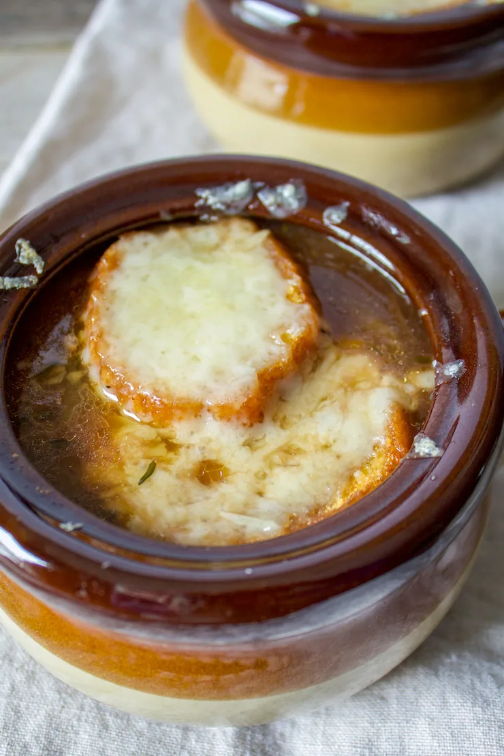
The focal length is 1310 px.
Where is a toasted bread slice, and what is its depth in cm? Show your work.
Pixel: (197, 322)
Edge pixels: (85, 340), (317, 302)
Size in the image = √((317 - 85)² + (340 - 302)²) = 235 px
Physical size ≈ 5.6 cm
Distance = focal length · physical size / size in the image = 1310 · 5.6 / 235 = 31.2 cm
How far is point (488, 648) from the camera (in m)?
0.327
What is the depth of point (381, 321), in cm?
32.4
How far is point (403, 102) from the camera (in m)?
0.410
